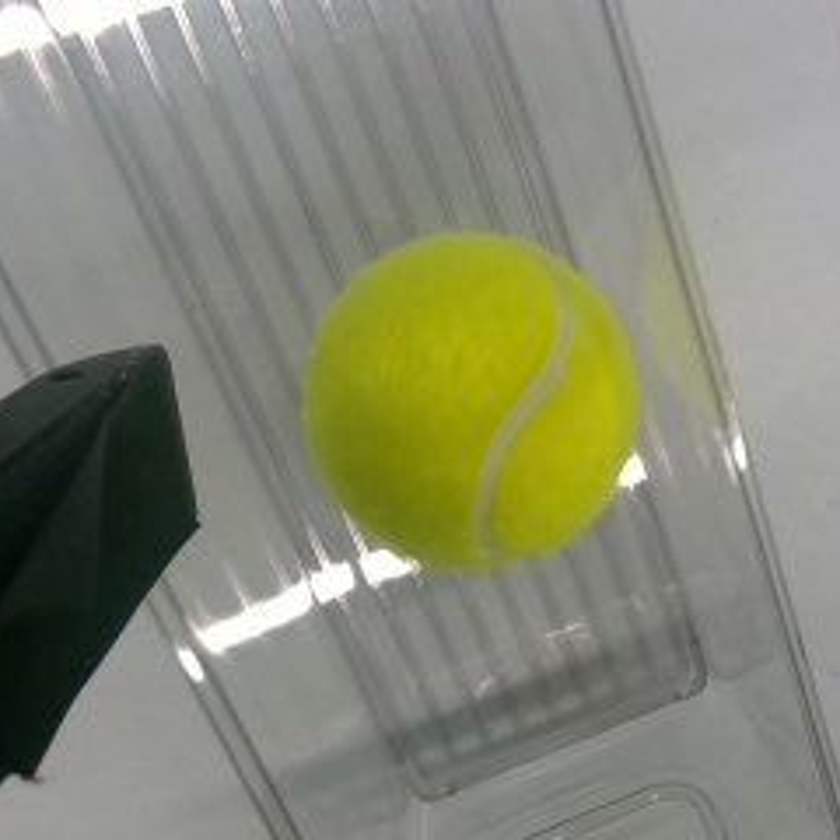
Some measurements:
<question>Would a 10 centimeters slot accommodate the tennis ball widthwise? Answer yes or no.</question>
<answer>yes</answer>
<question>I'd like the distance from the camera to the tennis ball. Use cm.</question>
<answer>12.6 centimeters</answer>
